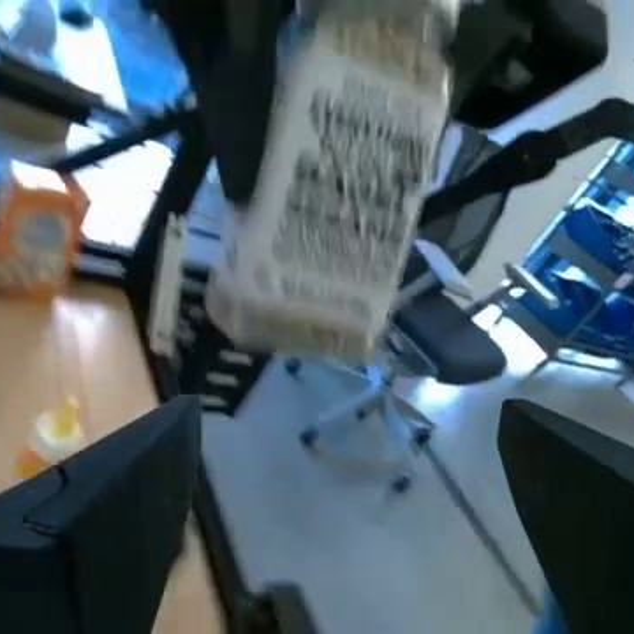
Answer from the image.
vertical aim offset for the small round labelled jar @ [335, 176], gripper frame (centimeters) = 4 up
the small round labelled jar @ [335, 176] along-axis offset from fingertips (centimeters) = 5
